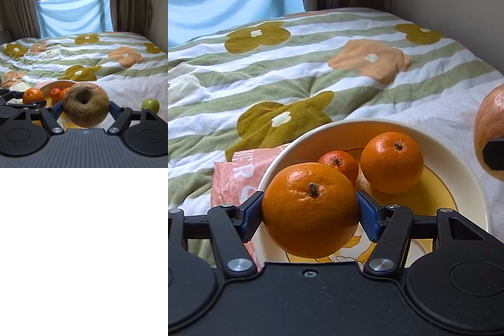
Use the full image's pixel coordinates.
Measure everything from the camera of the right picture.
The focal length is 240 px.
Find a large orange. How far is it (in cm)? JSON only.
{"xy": [310, 209], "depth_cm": 11.6}
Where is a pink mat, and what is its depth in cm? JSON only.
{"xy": [238, 175], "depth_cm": 23.0}
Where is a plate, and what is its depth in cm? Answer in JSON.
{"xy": [473, 185], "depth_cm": 18.0}
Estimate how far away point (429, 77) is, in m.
0.69
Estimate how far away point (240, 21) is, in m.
1.23
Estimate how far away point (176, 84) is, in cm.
69.6
